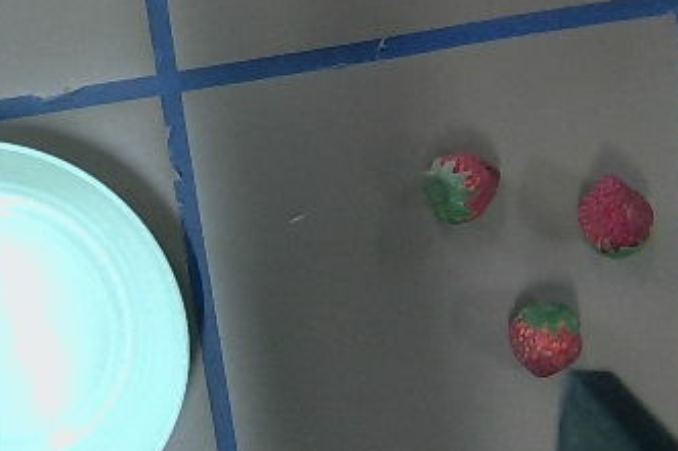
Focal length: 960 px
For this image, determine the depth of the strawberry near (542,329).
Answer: approximately 436mm
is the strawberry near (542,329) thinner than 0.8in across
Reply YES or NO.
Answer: NO
